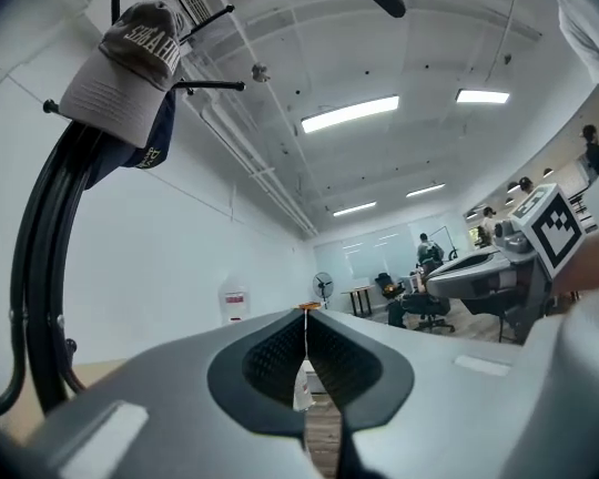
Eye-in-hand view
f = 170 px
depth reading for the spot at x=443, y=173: 13.8 ft
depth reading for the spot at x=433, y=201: 14.3 ft
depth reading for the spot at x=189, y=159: 5.0 ft
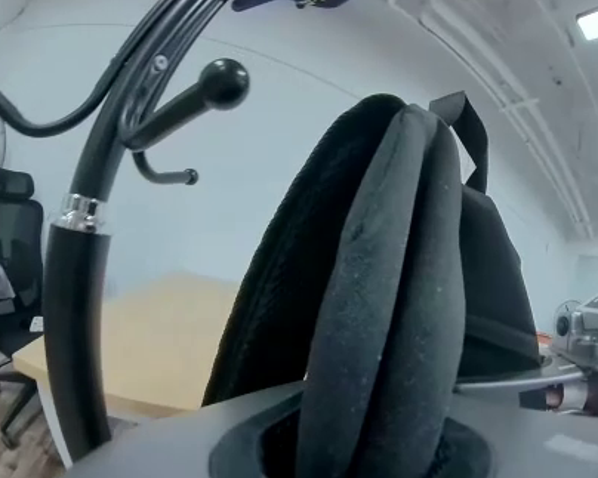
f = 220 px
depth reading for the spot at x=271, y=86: 4.2 ft
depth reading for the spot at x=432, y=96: 5.1 ft
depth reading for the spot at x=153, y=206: 3.7 ft
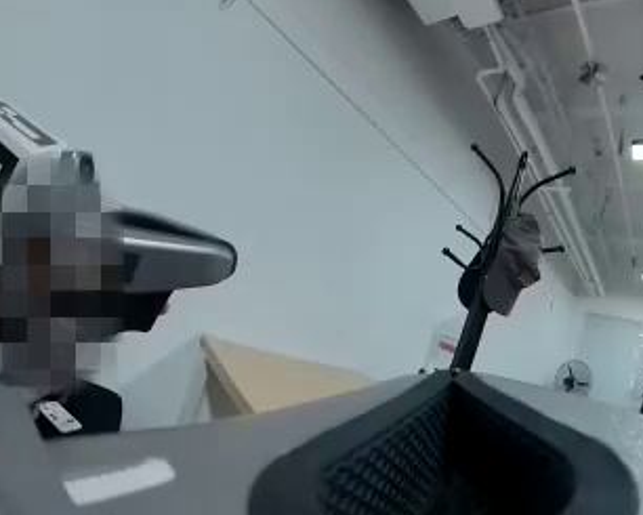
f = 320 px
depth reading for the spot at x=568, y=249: 10.1 ft
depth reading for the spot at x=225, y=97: 4.5 ft
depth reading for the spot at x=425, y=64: 6.2 ft
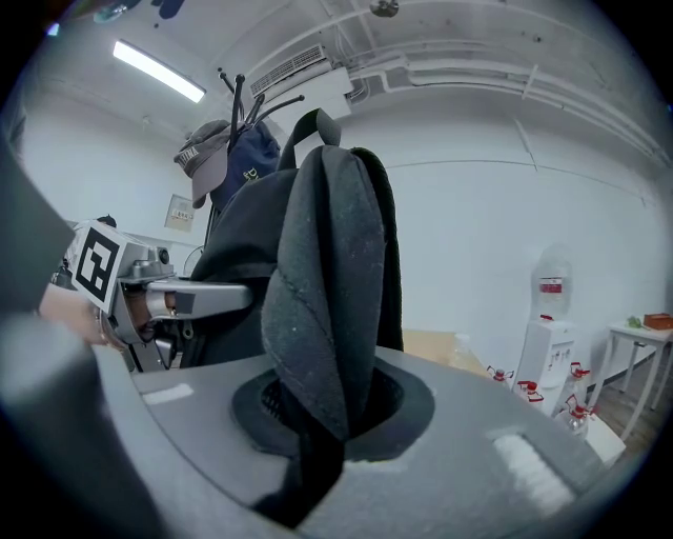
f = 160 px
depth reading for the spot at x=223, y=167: 0.9 ft
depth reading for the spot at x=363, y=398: 0.2 ft
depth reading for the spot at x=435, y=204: 3.5 ft
